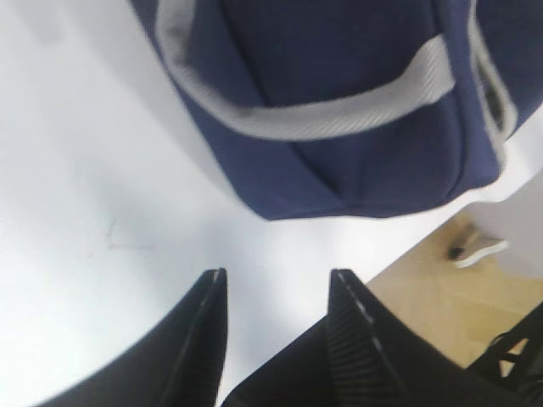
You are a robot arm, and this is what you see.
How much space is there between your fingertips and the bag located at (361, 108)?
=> approx. 9.1 centimeters
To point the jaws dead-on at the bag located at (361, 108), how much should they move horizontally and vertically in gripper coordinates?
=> 3.4 centimeters to the right, 4.2 centimeters up
